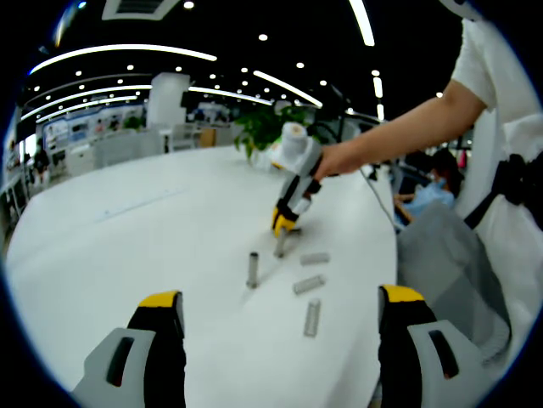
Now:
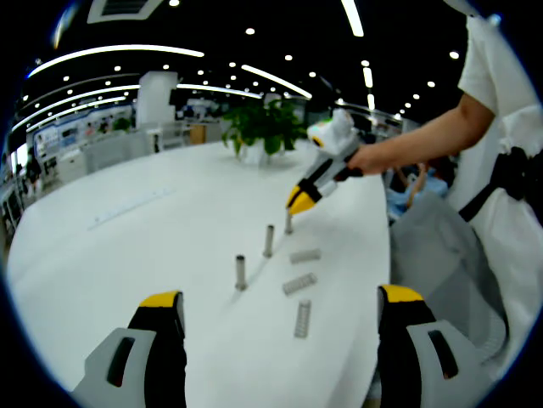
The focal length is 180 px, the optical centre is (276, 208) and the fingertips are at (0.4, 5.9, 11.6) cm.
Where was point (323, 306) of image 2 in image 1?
[332, 307]
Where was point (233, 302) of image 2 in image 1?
[243, 300]
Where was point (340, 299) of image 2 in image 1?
[348, 301]
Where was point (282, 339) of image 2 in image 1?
[289, 338]
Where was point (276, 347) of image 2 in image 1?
[284, 345]
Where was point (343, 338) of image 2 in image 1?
[349, 338]
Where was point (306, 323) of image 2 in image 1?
[315, 322]
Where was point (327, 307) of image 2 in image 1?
[335, 308]
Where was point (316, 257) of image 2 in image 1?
[326, 259]
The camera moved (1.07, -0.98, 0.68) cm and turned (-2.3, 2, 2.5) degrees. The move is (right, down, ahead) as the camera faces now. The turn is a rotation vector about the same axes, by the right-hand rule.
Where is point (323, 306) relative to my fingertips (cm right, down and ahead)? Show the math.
Same point in image 1: (332, 307)
Lens distortion: significant, but it mostly cancels in the depth
Corrected for the turn = (332, 307) rotated by (2.3, -2, -2.5) degrees = (328, 295)
Shift in y = 295 − 306 = -11 px
Pixels from centre = 295 − 208 = 87 px
Depth = (focal length × move down − pixels from centre × move ahead) / shift = (180 × (-0.98) − 87 × 0.68) / (-11) = (-176.4 − 59.16) / (-11) = -235.56 / (-11) = 21.4 cm
Right of the camera ≈ 6.4 cm
Down from the camera ≈ 13.4 cm
Offset = (right, down, depth) − fingertips = (6.4, 13.4, 21.4) − (0.4, 5.9, 11.6) = (6.0, 7.5, 9.8) cm
Between the fingers? no
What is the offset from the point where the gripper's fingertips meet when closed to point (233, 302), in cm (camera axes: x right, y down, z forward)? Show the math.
Same point in image 1: (243, 300)
Lens distortion: too large to triangulate
Estimated depth ≈ 20.6 cm
Right of the camera ≈ -5.6 cm
Down from the camera ≈ 12.2 cm
Offset = (right, down, depth) − fingertips = (-5.6, 12.2, 20.6) − (0.4, 5.9, 11.6) = (-6.0, 6.3, 9.0) cm
Between the fingers? no
